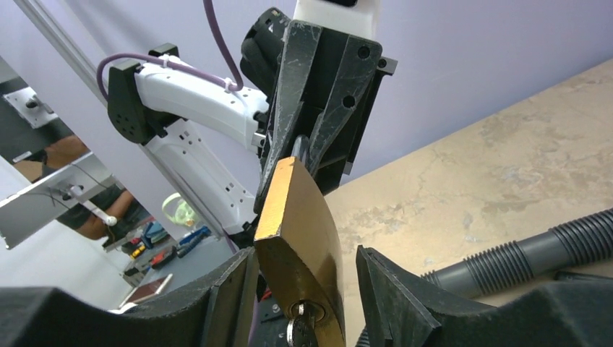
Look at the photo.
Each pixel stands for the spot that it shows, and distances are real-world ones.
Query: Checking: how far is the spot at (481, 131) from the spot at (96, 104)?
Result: 101.8 cm
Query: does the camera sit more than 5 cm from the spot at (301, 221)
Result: yes
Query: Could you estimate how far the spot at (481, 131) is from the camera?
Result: 66.3 cm
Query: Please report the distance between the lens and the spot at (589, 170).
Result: 44.1 cm
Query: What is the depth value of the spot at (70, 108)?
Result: 92.6 cm
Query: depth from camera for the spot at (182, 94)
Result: 37.9 cm
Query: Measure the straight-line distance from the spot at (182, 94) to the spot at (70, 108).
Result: 79.3 cm
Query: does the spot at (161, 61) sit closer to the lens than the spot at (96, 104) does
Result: yes
